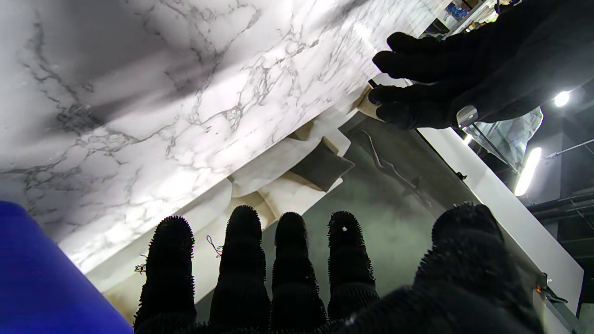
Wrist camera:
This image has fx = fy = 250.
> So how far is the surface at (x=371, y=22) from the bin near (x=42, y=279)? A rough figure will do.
approximately 42 cm
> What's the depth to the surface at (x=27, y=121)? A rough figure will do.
approximately 12 cm
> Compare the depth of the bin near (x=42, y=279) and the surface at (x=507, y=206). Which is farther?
the surface at (x=507, y=206)
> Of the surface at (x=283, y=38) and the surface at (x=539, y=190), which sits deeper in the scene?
the surface at (x=539, y=190)
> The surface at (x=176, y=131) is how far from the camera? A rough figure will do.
approximately 22 cm
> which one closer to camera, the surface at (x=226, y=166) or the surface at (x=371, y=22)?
the surface at (x=371, y=22)
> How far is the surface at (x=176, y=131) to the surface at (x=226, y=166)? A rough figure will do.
approximately 20 cm
